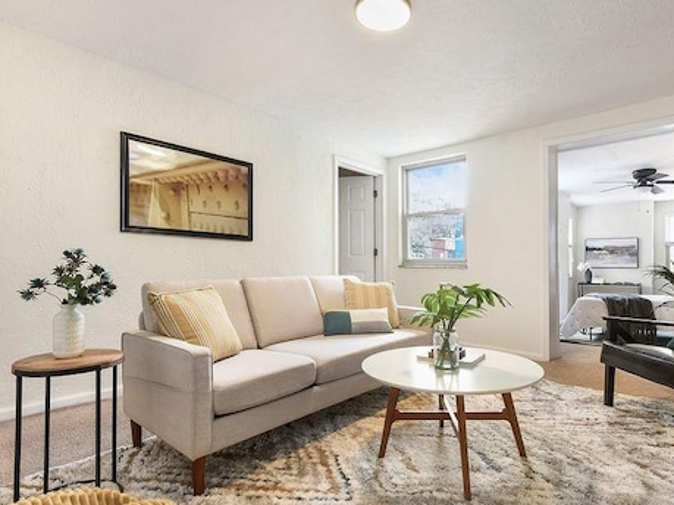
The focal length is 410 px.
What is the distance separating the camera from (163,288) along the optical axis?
234 cm

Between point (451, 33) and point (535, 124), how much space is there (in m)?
1.96

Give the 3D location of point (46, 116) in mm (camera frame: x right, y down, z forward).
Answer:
(-1843, -870, 2838)

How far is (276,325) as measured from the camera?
110 inches

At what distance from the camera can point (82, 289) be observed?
185 cm

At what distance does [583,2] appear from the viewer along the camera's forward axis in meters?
2.09

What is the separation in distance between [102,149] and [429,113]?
2689 millimetres

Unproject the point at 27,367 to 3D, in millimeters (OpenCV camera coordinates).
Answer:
(-1105, 418, 1589)

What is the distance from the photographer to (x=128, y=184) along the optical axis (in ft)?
10.3

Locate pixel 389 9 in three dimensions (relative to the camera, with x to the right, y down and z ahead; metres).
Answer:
(0.30, -1.32, 2.20)

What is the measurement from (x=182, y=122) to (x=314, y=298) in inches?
70.5

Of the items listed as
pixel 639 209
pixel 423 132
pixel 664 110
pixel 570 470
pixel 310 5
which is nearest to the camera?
pixel 570 470

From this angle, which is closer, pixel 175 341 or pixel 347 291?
pixel 175 341

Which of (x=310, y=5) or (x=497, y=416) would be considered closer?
(x=497, y=416)

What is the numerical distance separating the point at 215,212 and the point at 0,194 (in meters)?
1.36

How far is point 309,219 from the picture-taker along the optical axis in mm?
4409

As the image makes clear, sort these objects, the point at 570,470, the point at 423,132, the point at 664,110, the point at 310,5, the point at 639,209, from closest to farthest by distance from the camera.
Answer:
the point at 570,470 < the point at 310,5 < the point at 664,110 < the point at 423,132 < the point at 639,209

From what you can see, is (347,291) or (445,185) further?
(445,185)

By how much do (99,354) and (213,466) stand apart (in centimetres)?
72

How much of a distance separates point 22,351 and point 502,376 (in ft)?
9.31

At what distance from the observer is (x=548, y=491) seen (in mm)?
1587

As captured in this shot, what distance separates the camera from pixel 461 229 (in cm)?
480

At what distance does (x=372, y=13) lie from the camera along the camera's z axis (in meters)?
2.25
